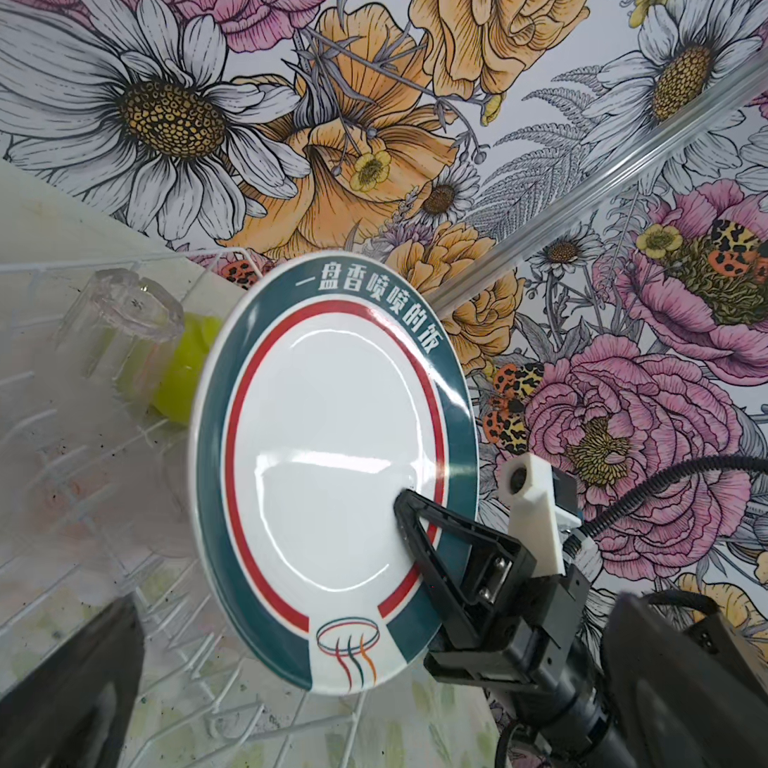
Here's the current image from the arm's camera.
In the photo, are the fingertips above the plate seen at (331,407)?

No

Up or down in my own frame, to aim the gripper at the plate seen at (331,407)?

Down

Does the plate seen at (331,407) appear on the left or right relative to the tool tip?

Left

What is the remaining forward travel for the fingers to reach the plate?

153 millimeters

